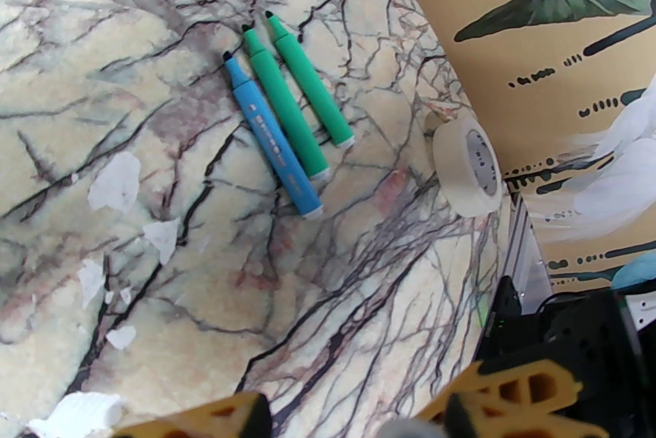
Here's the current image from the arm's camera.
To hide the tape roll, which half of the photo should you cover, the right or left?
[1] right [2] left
[1]

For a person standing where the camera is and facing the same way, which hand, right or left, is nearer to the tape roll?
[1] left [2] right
[2]

